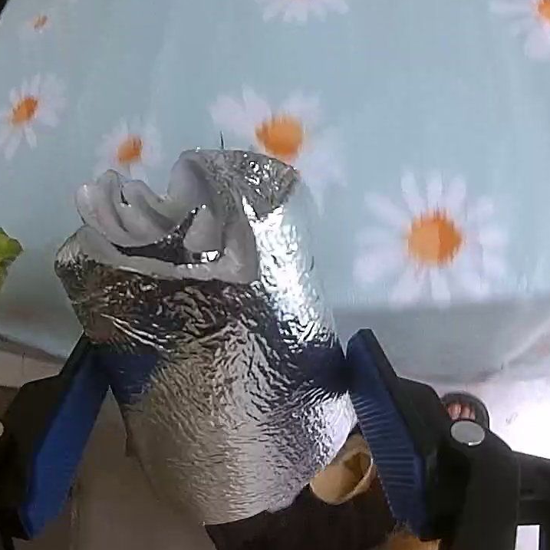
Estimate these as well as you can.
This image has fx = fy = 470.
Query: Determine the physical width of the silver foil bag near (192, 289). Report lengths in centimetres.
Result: 5.0 centimetres
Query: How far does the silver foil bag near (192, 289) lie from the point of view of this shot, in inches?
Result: 3.2 inches
